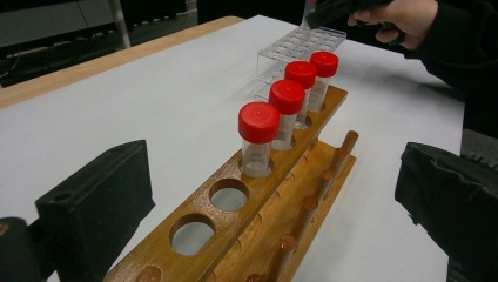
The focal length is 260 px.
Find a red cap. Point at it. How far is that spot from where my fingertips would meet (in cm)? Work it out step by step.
Where the fingertips would meet: at (270, 158), depth ~ 11.4 cm
Red cap: at (258, 114), depth ~ 12.7 cm
Ahead = object depth - fingertip depth = 12.7 - 11.4 = 1.3 cm
Right of the fingertips ~ -0.5 cm
Down from the fingertips ~ -2.1 cm
Straight-line distance = sqrt(ahead**2 + right**2 + down**2) = sqrt(1.3**2 + (-0.5)**2 + (-2.1)**2) = 2.5 cm
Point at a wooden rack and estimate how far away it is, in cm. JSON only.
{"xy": [255, 249], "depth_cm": 19.4}
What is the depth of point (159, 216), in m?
0.226
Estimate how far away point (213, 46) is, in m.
0.521
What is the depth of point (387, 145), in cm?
32.2
